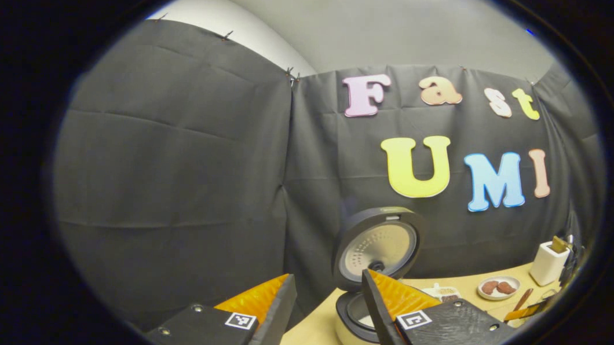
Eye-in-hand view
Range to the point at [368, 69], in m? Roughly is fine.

I'd estimate 1.02 meters.

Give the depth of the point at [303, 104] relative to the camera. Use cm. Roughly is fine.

112 centimeters from the camera.

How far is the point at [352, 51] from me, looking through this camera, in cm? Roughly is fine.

I'd say 221 centimeters.

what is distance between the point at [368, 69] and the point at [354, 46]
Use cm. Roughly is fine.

About 172 centimeters.

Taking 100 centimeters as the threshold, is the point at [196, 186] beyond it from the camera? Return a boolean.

False

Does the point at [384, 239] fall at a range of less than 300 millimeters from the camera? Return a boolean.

False

